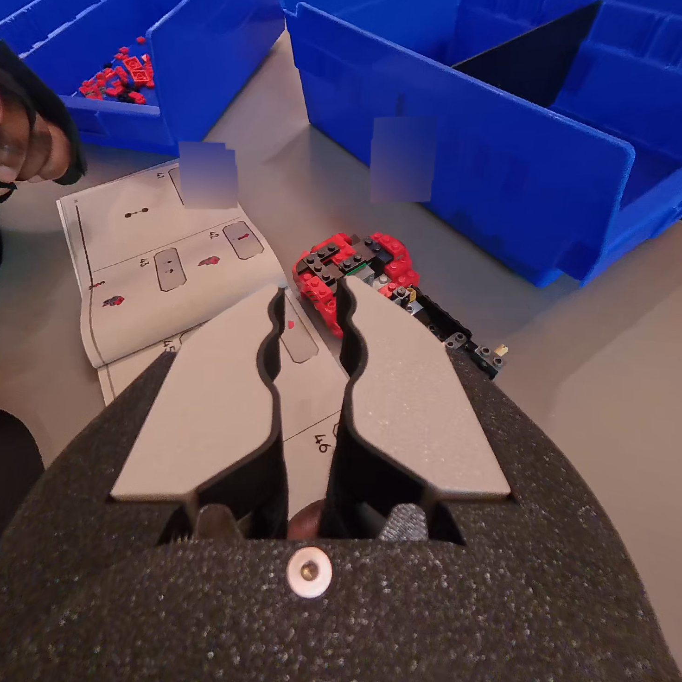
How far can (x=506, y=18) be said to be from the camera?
33.4cm

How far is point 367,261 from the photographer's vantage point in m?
0.23

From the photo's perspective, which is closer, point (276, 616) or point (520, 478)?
point (276, 616)

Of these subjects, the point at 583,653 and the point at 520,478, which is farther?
the point at 520,478

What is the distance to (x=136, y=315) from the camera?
0.22m

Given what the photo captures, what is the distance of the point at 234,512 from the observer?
0.07m

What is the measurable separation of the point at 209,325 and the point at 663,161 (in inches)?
14.96

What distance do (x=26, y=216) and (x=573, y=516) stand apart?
1.292ft

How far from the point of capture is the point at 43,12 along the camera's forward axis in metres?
0.33

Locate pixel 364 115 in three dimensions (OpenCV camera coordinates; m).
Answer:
(0.016, -0.171, 0.271)

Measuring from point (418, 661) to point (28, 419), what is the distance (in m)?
0.24

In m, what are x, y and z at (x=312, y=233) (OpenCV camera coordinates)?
(-0.023, -0.082, 0.274)

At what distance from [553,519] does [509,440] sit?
1.5 centimetres

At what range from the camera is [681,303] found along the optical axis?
243 millimetres

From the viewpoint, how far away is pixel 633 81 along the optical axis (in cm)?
29.4

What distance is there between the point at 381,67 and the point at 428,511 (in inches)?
10.10

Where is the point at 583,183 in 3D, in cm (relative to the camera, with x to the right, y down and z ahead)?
(10.8, -7.2, 17.1)

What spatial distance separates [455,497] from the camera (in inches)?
2.61

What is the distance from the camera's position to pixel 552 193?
0.19 metres

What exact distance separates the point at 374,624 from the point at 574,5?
0.43 metres
